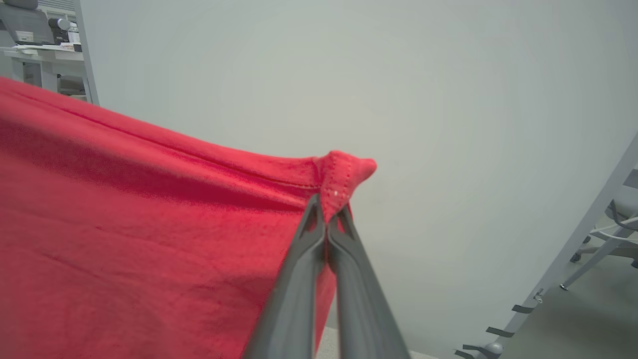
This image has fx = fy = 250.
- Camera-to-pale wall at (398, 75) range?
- 437 mm
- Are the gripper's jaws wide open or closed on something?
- They are closed on something.
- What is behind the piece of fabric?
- A plain, pale wall-like panel is behind it.
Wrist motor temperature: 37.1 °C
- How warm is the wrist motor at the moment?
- 37.1 °C
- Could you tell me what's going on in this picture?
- A gripper is pinching the corner of a red cloth in front of a plain pale panel, with bits of an office-like room visible at the edges.
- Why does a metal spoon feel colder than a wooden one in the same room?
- Metal conducts heat away from your hand faster than wood does.
